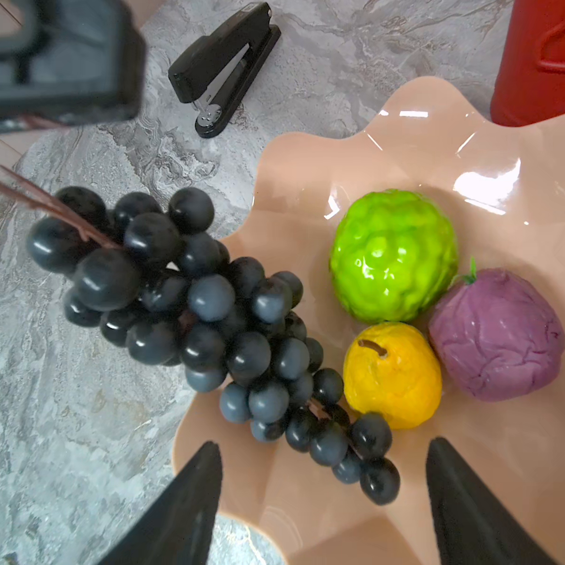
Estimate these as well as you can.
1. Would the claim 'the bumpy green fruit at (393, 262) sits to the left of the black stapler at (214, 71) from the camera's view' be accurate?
no
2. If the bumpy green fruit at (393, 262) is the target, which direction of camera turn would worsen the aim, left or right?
left
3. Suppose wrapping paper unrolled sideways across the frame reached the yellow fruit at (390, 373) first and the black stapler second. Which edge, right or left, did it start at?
right
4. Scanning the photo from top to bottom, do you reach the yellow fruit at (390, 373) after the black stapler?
yes
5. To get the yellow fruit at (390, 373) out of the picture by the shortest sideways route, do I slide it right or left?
right
